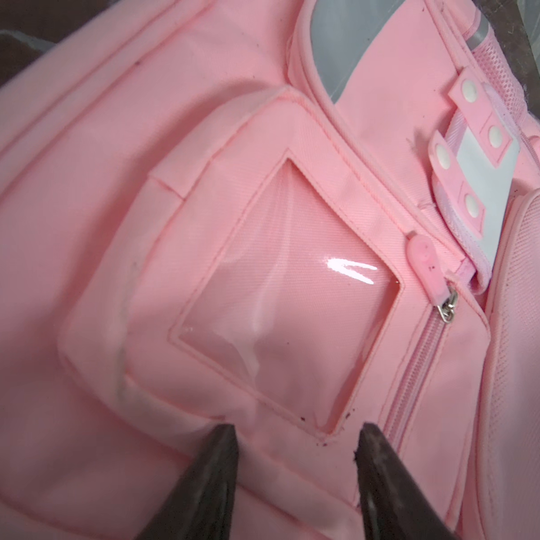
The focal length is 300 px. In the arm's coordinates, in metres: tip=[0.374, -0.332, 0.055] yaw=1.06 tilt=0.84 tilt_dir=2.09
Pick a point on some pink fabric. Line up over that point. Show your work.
Pink fabric: pixel (52, 233)
Spot straight below the gripper: (281, 431)
Error right in the picture: about -0.070 m
Error up in the picture: about 0.055 m
Picture right, in the arm's axes = (cos(yaw), sin(yaw)) = (cos(1.06), sin(1.06)) = (0.489, 0.872)
Picture up, in the arm's axes = (-sin(yaw), cos(yaw)) = (-0.872, 0.489)
Move = error right * picture right + error up * picture up = -0.070 * (0.489, 0.872) + 0.055 * (-0.872, 0.489) = (-0.082, -0.034) m
New position = tip + move = (0.374, -0.332) + (-0.082, -0.034) = (0.292, -0.366) m
Length of the move = sqrt((-0.082)^2 + (-0.034)^2) = 0.089 m
Lined up to begin with (within 0.02 m)? 0.089 >= 0.02, so no
